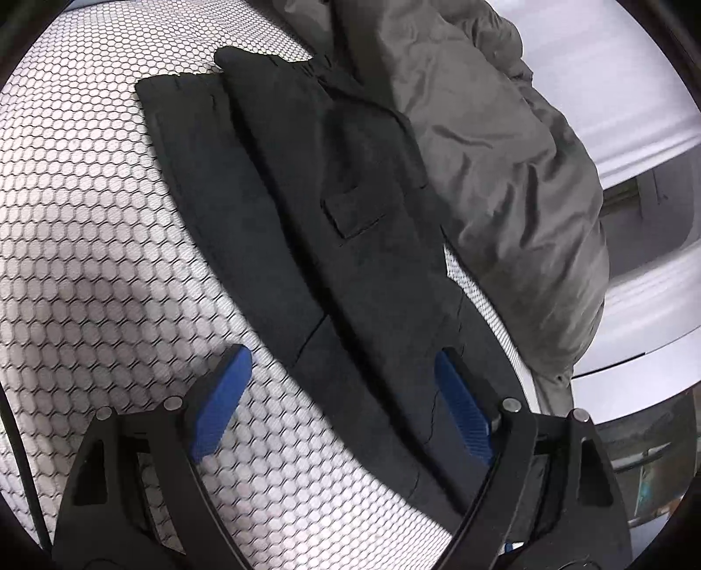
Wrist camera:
<question>What's the depth of pixel [205, 478] in this frame?</question>
<answer>About 0.092 m</answer>
<question>Judge whether pixel [325, 296] lies more than 0.08 m away from the camera. Reply YES or NO.</question>
<answer>YES</answer>
<question>I want to know how far pixel [545, 240] is from the camera.</question>
<answer>About 0.362 m</answer>
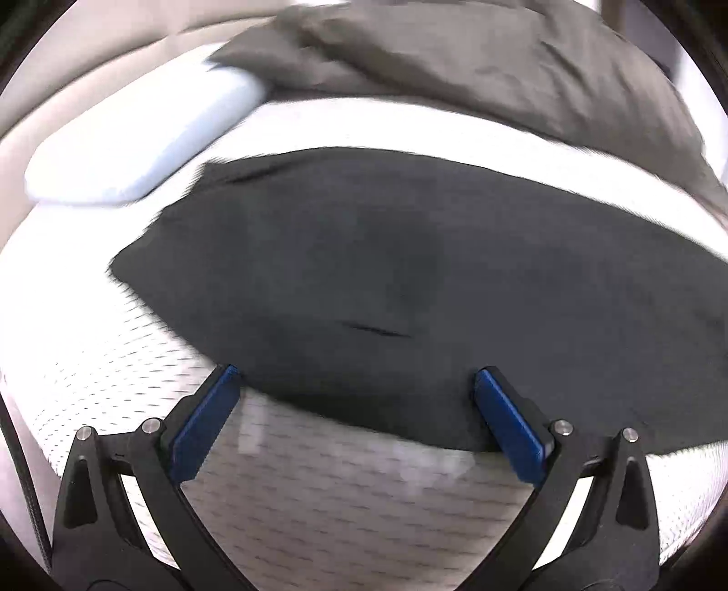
<question>What's the depth of pixel [491, 405] in this frame?</question>
<answer>About 0.091 m</answer>
<question>Judge whether pixel [376, 67] lies more than 0.17 m away from the camera. Reply YES or NO.</question>
<answer>YES</answer>
<question>I want to know how far pixel [479, 71] is from the camera.</question>
<answer>About 0.353 m</answer>
